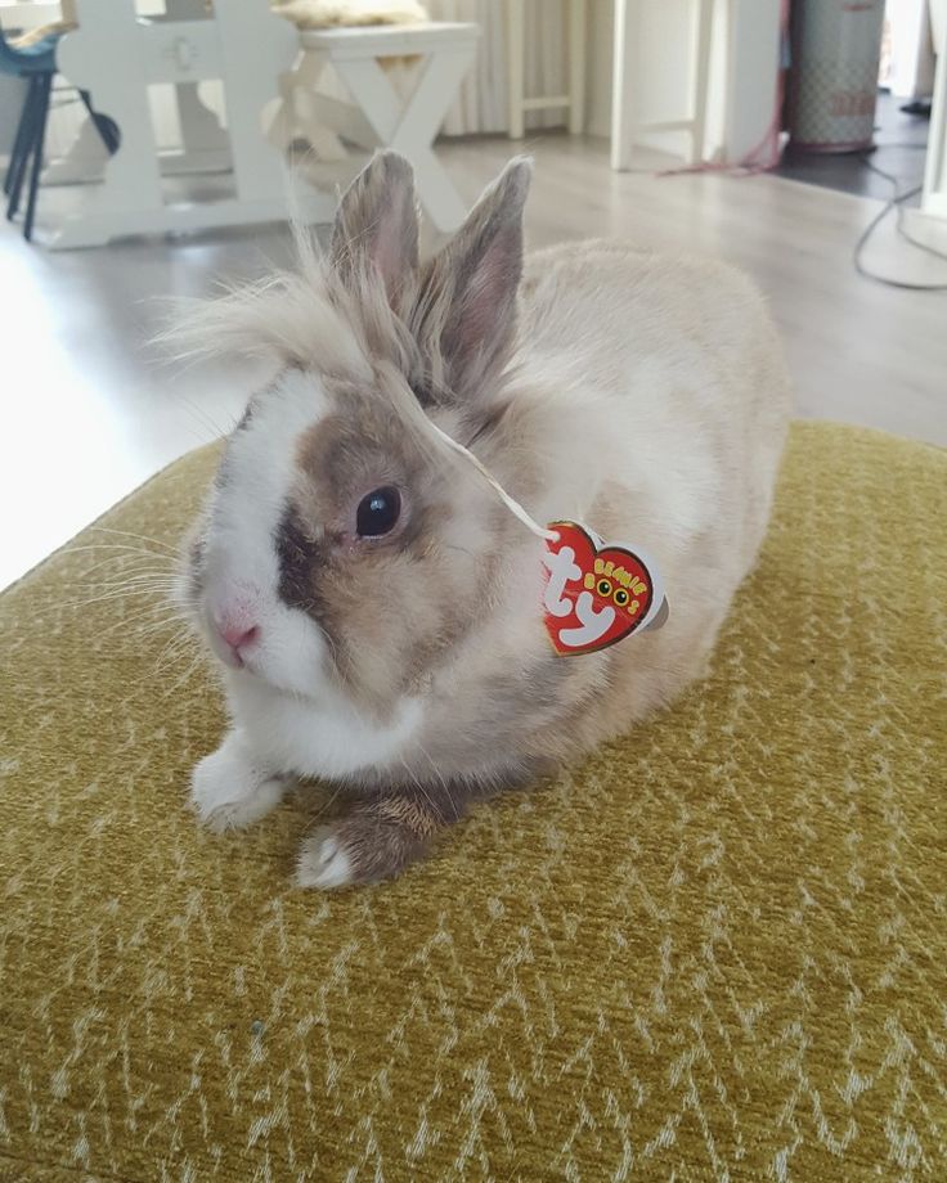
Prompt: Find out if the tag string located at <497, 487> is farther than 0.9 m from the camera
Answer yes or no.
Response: no

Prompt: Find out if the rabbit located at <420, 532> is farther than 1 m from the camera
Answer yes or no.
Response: no

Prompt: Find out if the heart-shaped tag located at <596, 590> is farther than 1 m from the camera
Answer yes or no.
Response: no

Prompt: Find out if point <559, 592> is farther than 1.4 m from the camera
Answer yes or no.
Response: no

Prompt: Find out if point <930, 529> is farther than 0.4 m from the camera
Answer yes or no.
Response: yes

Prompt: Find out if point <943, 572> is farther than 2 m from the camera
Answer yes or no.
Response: no

